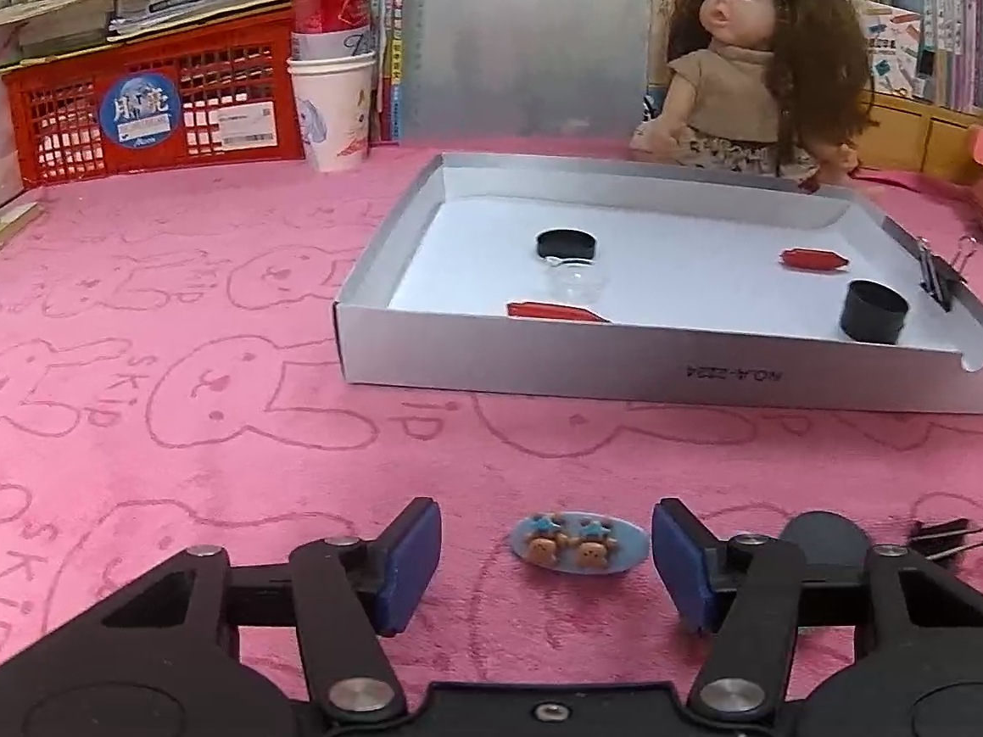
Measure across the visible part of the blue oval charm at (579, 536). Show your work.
Physical size ≈ 1.8 cm
Edge pixels: (577, 575), (581, 511)
Size in the image = √((581 - 577)² + (575 - 511)²) = 64 px
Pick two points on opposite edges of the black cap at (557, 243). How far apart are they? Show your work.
Physical size ≈ 3.3 cm
Edge pixels: (536, 242), (595, 247)
Size in the image = √((595 - 536)² + (247 - 242)²) = 59 px
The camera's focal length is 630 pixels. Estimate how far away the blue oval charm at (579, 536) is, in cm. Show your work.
Depth = focal length · physical size / size in the image = 630 · 1.8 / 64 = 17.7 cm
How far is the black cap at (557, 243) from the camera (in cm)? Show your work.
Depth = focal length · physical size / size in the image = 630 · 3.3 / 59 = 35.2 cm
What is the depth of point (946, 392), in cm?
23.4
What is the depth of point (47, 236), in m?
0.38
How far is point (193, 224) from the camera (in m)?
0.39
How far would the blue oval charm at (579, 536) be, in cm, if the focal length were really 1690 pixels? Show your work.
Depth = focal length · physical size / size in the image = 1690 · 1.8 / 64 = 47.5 cm
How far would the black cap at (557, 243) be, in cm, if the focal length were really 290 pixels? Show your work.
Depth = focal length · physical size / size in the image = 290 · 3.3 / 59 = 16.2 cm
